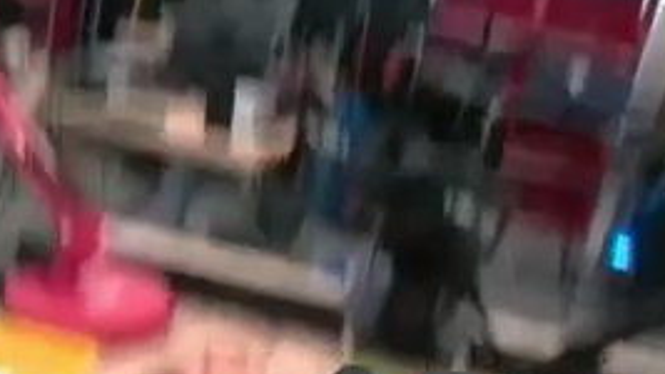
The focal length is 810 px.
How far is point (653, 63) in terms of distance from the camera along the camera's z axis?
3730 millimetres

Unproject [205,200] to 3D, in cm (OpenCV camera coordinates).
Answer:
(-44.5, 5.2, 284.4)

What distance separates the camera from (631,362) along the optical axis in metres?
0.83

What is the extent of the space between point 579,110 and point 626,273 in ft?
2.57

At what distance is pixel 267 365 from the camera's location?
68.4cm

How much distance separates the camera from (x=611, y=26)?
3.74 metres

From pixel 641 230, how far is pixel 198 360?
3399 mm

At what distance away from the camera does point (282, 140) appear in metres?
2.30

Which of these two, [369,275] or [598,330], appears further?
[369,275]

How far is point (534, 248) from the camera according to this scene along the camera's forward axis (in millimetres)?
3809

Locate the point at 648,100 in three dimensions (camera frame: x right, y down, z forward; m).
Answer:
(1.447, -0.388, 3.741)

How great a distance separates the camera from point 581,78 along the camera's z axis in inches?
148.18

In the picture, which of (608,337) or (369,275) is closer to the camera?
(608,337)

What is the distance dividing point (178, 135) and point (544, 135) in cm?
224.9

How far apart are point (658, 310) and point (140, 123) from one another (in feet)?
5.03

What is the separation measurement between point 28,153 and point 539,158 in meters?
3.35

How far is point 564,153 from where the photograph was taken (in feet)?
12.43

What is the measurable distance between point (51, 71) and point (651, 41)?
2657 millimetres

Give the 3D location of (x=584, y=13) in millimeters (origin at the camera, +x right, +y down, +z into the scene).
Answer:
(1140, -777, 3744)

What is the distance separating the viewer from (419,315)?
0.78 m

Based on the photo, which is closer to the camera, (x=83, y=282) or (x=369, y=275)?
(x=83, y=282)
